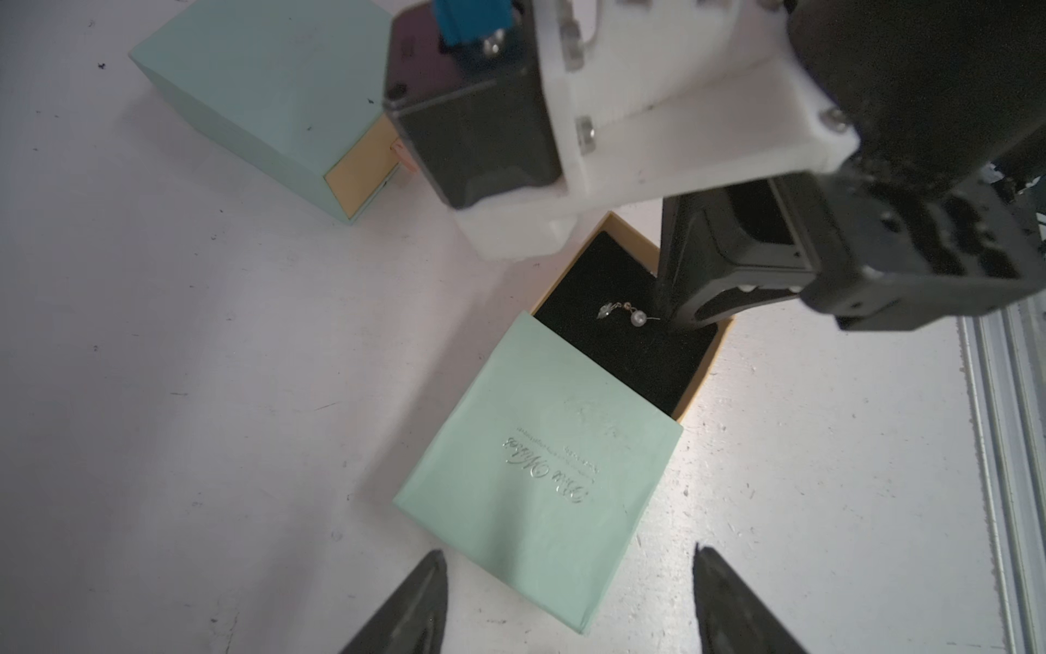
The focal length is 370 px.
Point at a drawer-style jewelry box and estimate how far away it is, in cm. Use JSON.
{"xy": [543, 482], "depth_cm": 15.0}
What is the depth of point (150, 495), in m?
0.152
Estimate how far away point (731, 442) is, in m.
0.208
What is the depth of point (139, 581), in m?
0.144
